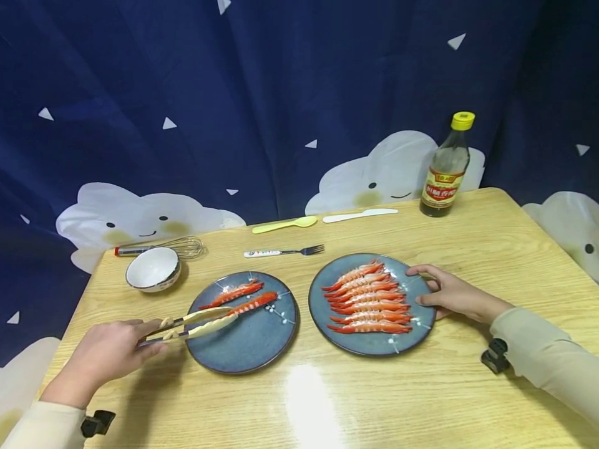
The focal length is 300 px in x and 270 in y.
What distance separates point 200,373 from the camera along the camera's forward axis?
497 mm

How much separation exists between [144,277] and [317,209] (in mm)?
413

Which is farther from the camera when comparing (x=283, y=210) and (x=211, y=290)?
(x=283, y=210)

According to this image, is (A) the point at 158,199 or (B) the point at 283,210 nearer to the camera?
(A) the point at 158,199

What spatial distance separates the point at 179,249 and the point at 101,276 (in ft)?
0.68

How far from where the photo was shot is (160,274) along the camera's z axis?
0.59 m

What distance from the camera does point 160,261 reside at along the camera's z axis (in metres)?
0.60

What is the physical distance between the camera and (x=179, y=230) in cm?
71.5

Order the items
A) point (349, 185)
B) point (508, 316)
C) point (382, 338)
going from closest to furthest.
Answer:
point (508, 316) < point (382, 338) < point (349, 185)

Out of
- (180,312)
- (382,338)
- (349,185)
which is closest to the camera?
(382,338)

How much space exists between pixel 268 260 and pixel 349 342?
248mm

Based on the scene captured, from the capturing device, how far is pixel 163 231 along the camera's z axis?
0.71 meters

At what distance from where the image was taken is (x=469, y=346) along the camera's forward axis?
489 mm

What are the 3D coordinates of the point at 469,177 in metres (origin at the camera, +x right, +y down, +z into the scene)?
(0.383, -0.117, 0.704)

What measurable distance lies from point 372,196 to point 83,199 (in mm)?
630

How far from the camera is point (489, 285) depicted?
1.817 feet

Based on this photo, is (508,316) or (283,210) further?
(283,210)

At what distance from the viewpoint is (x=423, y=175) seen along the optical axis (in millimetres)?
666

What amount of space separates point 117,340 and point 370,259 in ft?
1.44

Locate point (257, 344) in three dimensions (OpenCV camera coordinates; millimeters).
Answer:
(-72, 230, 509)

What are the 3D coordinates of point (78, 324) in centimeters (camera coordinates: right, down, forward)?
(-45.9, 23.1, 59.1)

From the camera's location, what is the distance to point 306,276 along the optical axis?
2.001ft

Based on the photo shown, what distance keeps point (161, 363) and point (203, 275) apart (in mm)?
206
